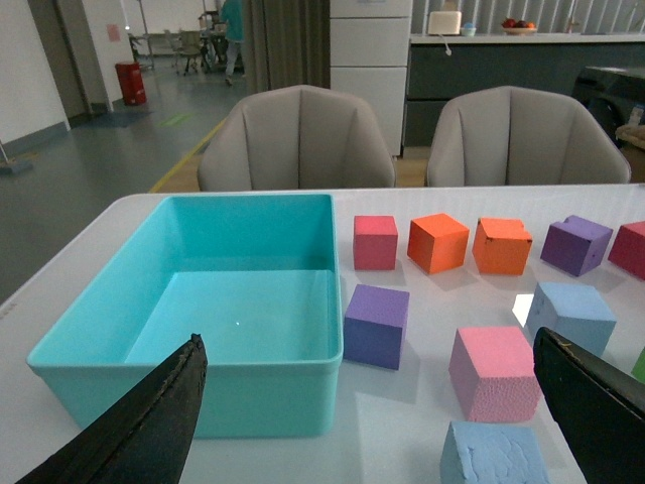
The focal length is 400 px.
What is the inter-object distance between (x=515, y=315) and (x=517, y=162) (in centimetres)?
67.5

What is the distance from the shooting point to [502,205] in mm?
781

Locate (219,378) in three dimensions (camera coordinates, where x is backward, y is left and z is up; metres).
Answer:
(-0.295, 0.076, -0.096)

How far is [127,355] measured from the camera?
17.10 inches

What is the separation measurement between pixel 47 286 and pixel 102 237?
0.15 meters

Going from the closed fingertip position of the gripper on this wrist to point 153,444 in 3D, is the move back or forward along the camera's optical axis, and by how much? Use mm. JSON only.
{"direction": "back", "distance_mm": 27}

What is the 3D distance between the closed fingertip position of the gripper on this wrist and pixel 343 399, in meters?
0.31

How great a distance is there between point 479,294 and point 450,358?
0.529 ft

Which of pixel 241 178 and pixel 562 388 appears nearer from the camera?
pixel 562 388

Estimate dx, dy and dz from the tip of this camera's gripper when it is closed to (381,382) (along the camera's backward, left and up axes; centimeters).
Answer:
(-30.2, -5.1, -11.4)

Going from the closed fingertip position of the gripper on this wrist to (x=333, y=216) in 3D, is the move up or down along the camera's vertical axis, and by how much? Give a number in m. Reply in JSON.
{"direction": "up", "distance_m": 0.060}

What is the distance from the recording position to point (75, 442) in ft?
0.22

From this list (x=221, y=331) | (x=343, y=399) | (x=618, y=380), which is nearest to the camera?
(x=618, y=380)

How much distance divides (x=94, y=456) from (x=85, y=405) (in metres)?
0.31

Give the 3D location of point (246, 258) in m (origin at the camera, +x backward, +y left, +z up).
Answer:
(-0.602, 0.113, -0.016)

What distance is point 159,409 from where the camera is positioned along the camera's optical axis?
0.08 metres

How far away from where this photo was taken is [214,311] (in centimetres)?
50.4

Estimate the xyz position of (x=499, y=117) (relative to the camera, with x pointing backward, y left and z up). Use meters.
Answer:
(-1.017, -0.451, 0.332)

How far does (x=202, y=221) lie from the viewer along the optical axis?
57.8 cm

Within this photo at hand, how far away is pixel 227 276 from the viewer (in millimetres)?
570

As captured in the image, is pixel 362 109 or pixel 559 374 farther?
pixel 362 109

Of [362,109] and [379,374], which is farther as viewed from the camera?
[362,109]

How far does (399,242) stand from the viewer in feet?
2.14

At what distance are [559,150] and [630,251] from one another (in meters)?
0.53

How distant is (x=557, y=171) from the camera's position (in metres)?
1.01

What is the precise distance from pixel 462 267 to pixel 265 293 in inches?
11.22

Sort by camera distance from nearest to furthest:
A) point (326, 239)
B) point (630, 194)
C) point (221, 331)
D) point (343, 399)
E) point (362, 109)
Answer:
point (343, 399), point (221, 331), point (326, 239), point (630, 194), point (362, 109)
